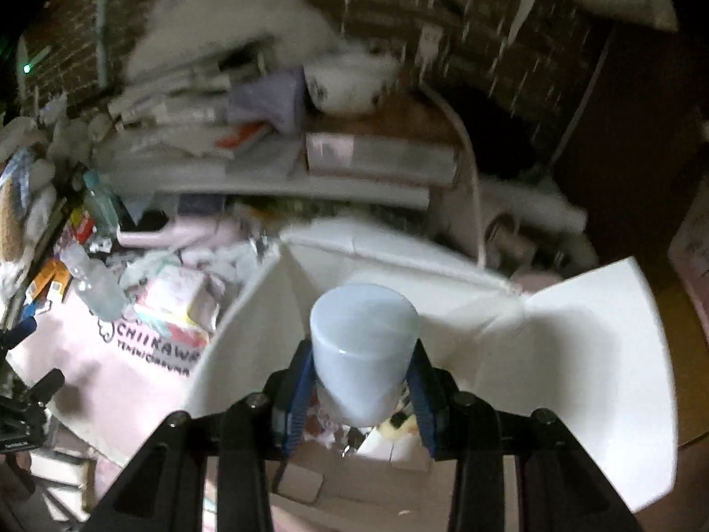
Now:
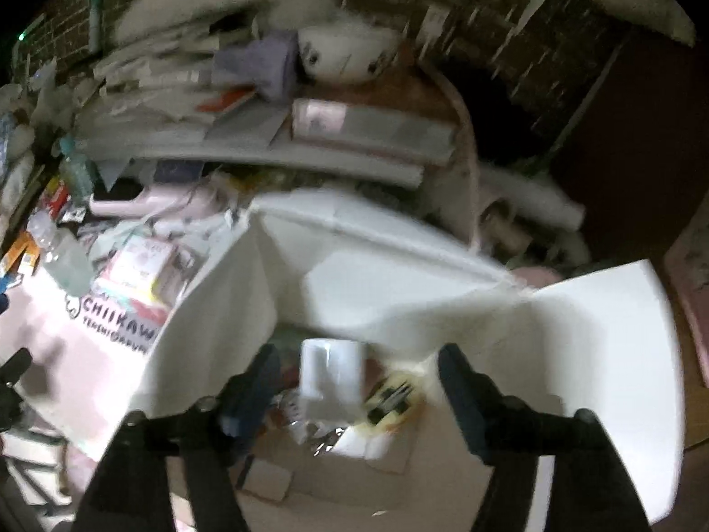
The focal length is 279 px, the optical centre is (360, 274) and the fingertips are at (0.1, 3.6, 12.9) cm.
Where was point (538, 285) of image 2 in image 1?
[535, 290]
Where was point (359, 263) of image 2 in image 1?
[377, 282]
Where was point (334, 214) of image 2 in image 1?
[352, 240]
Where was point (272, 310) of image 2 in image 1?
[302, 330]
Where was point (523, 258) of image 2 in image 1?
[531, 266]
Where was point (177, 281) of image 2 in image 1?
[211, 306]
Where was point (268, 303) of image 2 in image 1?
[298, 323]
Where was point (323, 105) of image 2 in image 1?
[334, 137]
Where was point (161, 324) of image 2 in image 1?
[196, 345]
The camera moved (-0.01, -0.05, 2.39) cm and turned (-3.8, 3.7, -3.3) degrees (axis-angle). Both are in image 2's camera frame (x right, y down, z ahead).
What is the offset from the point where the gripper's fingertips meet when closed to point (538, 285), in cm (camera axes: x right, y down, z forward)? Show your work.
Match in image 1: (535, 290)
Lens distortion: too large to triangulate
Depth ≈ 20.1 cm
Right of the camera ≈ 15.1 cm
Down from the camera ≈ 0.9 cm
Offset = (right, down, depth) - fingertips = (15.1, 0.9, 20.1) - (0.1, 3.6, 12.9) = (15.0, -2.7, 7.2) cm
Would closing now pinch that exact spot? no
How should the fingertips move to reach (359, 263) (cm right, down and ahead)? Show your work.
Match in image 1: (377, 282)
Lens distortion: small
Without the rotation = (377, 282) rotated by (3.8, -3.7, 3.3) degrees = (359, 264)
Shift in y = 264 - 263 = 1 px, too small to triangulate
Depth ≈ 14.3 cm
Right of the camera = (x - centre x) × depth / focal length = (359 - 360) × 14.3 / 279 = -0.1 cm
Down from the camera = (y - centre y) × depth / focal length = (263 - 274) × 14.3 / 279 = -0.6 cm
Offset = (right, down, depth) - fingertips = (-0.1, -0.6, 14.3) - (0.1, 3.6, 12.9) = (-0.2, -4.2, 1.4) cm
Would closing now pinch that exact spot? no
